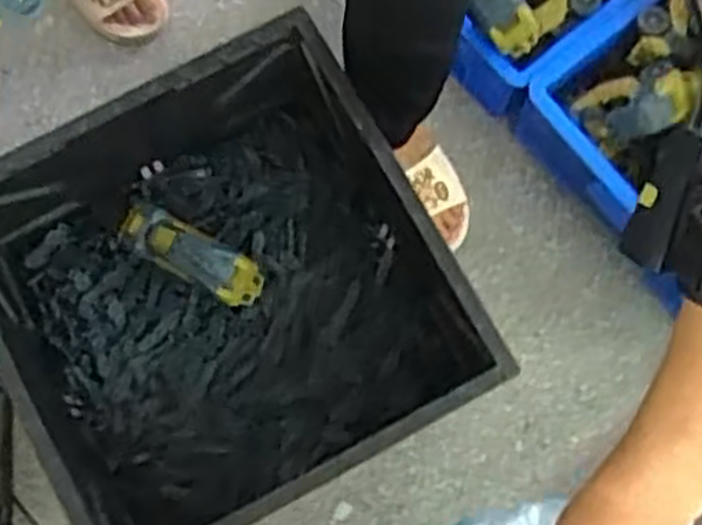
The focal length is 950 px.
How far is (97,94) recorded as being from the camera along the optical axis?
124.1 cm

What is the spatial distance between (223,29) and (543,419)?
65.6 cm

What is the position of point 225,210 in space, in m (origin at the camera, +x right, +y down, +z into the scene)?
(-0.144, -0.059, 1.080)

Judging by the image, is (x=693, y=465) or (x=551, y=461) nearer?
(x=693, y=465)

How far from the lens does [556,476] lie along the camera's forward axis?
115.2 centimetres

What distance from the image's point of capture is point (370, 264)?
1.085 m

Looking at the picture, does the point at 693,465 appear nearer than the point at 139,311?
Yes

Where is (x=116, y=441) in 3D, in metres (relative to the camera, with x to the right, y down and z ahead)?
(-0.263, 0.201, 1.049)

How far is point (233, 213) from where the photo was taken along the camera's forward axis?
107.8 centimetres

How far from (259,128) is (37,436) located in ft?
1.438

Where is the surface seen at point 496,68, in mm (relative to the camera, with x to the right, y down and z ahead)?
(170, -229, 1126)

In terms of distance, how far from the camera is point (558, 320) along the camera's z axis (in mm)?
1197

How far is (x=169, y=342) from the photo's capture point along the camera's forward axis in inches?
41.47

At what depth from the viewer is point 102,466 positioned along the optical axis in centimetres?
104.4

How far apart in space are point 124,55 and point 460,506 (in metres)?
0.723

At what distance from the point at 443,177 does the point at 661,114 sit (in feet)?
0.857

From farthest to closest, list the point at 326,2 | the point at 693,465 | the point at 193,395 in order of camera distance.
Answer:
the point at 326,2 → the point at 193,395 → the point at 693,465

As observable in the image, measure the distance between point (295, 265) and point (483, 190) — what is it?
12.00 inches

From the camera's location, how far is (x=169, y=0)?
1274mm

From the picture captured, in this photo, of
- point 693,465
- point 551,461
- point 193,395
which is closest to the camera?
point 693,465

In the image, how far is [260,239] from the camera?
1077 millimetres

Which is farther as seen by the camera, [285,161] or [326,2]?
[326,2]

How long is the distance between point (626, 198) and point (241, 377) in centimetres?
48.8
